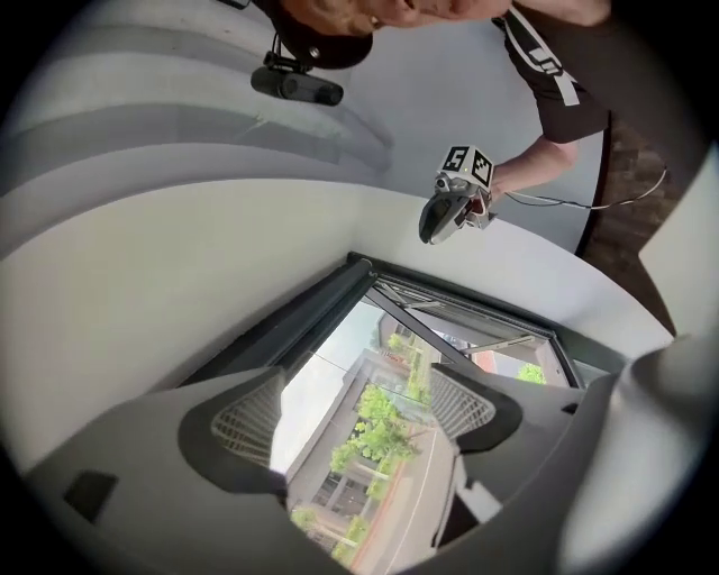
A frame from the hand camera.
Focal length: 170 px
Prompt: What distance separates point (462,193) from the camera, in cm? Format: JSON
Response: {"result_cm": 25.3}

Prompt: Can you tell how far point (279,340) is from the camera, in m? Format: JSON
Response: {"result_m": 0.310}

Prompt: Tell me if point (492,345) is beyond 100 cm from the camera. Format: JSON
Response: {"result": false}

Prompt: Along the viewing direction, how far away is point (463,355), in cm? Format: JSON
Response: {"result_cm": 60.9}

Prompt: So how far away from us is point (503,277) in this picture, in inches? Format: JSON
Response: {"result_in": 18.7}

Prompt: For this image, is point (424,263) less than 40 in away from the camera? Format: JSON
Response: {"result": true}

